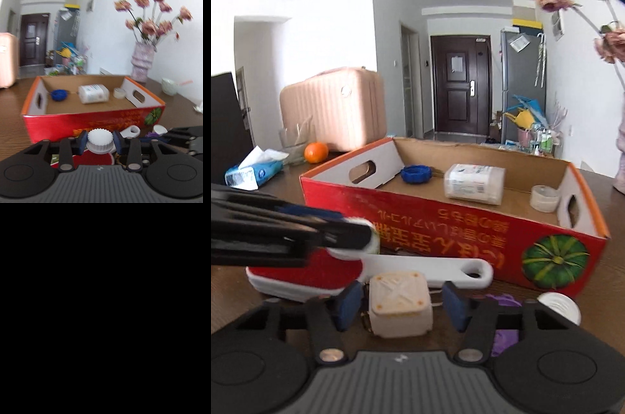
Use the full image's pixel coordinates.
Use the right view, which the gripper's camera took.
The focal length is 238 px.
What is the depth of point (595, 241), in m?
0.136
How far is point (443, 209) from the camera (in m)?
0.192
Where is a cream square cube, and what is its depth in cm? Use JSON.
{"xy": [400, 308], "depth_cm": 13.5}
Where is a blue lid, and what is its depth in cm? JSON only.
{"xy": [415, 174], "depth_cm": 38.4}
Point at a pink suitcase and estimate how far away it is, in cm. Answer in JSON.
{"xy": [335, 111], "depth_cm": 54.2}
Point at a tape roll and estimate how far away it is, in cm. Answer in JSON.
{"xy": [544, 198], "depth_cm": 29.3}
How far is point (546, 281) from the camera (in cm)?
17.6
